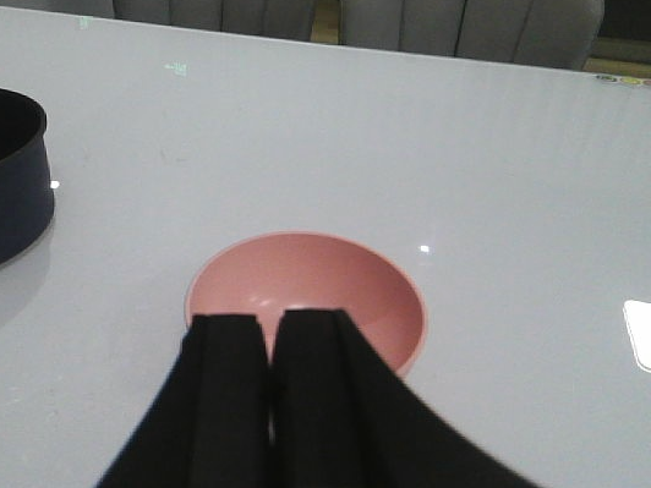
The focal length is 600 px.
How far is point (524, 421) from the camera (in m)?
0.343
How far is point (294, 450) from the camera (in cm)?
7.5
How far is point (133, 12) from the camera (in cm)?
134.2
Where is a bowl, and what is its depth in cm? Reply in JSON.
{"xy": [268, 274], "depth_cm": 39.4}
